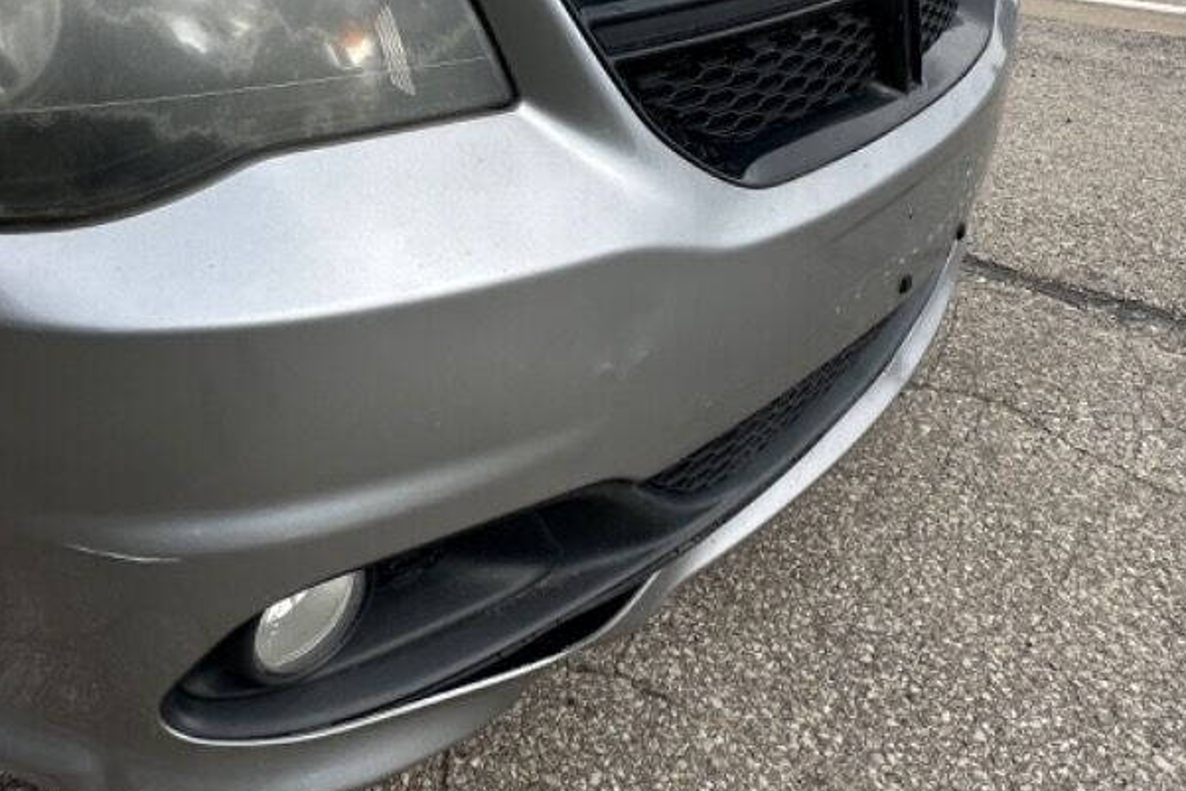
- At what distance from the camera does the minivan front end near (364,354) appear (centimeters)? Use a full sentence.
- The minivan front end near (364,354) sits 94.1 cm from the camera.
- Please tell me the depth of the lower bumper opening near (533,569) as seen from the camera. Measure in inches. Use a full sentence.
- Seen from the camera, the lower bumper opening near (533,569) lies at a depth of 40.4 in.
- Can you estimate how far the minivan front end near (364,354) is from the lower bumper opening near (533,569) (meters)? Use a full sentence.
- The lower bumper opening near (533,569) and the minivan front end near (364,354) are 0.214 m apart.
